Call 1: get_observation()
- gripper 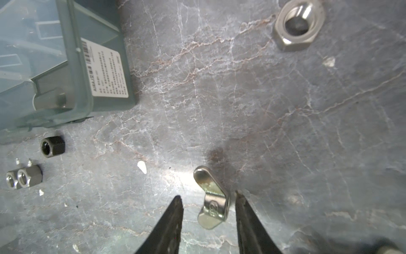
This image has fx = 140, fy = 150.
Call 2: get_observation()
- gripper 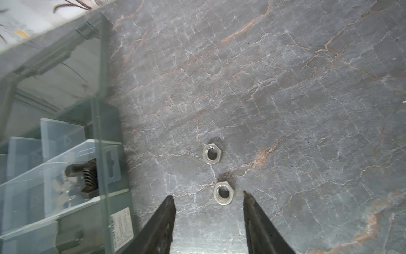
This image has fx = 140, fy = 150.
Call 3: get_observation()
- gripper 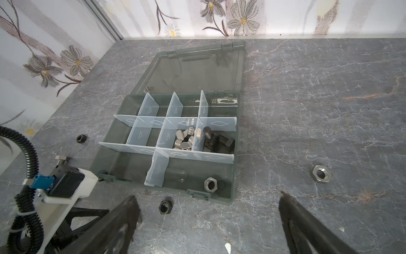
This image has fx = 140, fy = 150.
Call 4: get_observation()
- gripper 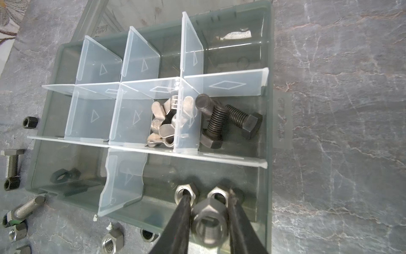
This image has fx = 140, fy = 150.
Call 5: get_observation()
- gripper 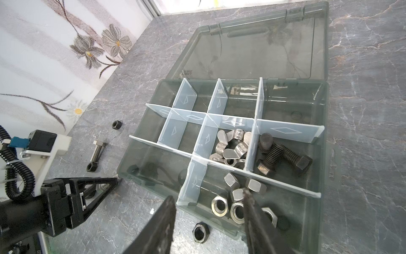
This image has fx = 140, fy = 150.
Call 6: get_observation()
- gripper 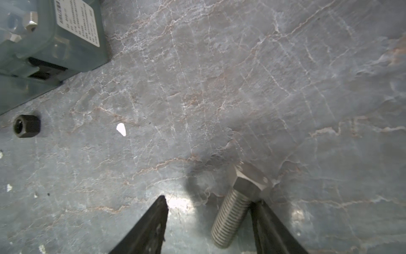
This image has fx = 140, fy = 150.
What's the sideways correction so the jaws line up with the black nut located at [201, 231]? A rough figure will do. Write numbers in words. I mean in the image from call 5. left one centimetre
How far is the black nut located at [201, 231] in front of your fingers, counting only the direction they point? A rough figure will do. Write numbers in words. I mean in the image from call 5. six centimetres
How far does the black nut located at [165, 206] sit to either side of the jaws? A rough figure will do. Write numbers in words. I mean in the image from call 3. left eight centimetres
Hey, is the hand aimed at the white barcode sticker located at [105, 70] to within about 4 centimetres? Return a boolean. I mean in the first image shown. false
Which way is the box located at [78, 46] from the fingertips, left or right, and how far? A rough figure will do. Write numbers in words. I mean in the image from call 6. left nine centimetres
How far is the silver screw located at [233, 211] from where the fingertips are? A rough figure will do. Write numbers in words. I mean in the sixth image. two centimetres
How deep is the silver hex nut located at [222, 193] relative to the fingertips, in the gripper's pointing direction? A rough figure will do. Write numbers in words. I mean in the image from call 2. six centimetres
